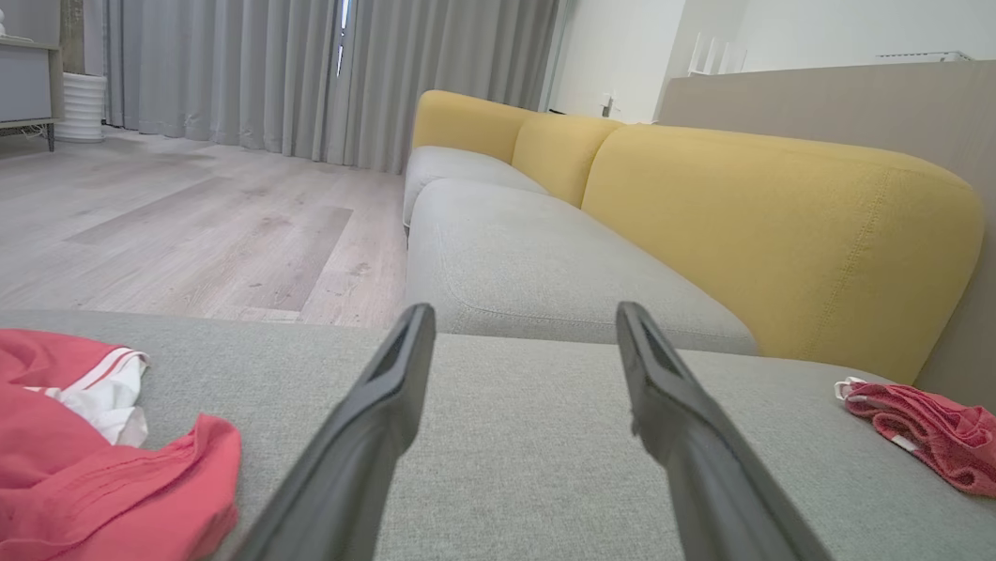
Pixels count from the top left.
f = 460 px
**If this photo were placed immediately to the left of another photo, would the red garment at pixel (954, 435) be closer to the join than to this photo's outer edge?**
yes

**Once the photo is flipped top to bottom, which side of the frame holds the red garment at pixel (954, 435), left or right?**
right

